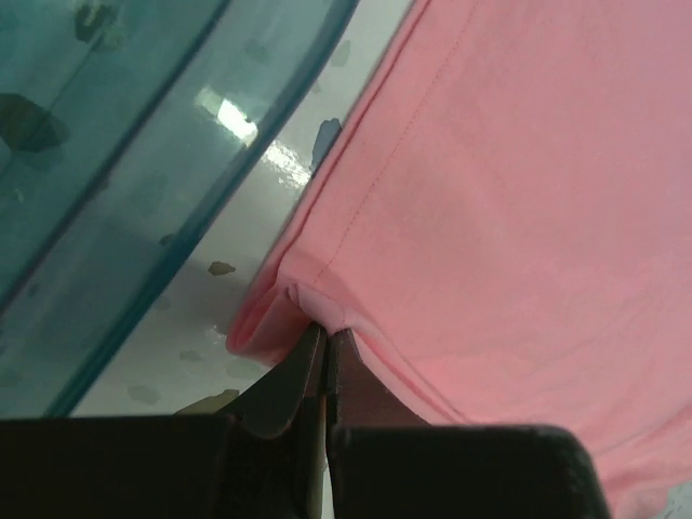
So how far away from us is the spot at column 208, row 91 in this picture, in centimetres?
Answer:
Approximately 12.4 cm
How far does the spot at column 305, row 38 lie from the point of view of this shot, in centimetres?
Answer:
Approximately 13.3 cm
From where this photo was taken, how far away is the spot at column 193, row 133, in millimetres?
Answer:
Approximately 126 mm
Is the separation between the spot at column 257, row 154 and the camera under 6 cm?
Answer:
No
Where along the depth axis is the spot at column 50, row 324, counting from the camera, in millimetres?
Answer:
Approximately 124 mm
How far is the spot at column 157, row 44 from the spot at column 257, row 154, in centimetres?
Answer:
Approximately 4.0 cm
